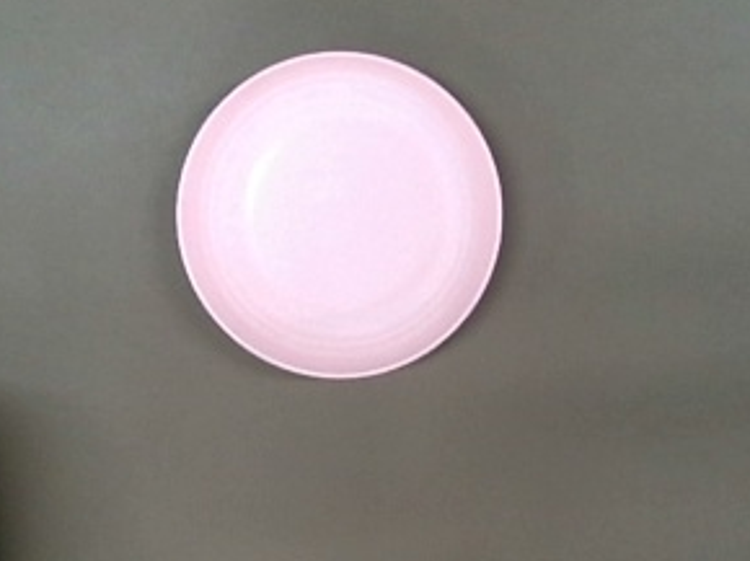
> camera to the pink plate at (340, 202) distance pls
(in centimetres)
63.5
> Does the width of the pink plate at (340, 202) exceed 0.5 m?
No.
